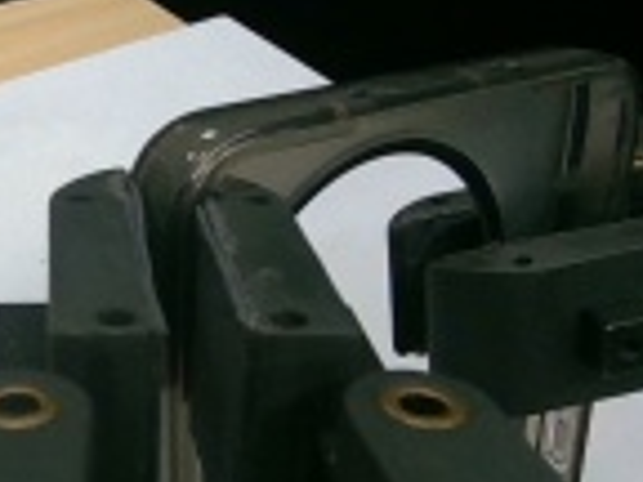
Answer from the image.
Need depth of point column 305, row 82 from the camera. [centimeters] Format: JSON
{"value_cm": 56.5}
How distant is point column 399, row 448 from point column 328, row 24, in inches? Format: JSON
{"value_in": 47.4}
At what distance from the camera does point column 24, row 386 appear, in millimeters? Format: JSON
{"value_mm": 70}
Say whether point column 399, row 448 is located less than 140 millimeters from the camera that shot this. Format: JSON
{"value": true}
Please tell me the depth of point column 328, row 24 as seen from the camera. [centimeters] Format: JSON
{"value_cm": 123.9}
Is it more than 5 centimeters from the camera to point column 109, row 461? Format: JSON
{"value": true}
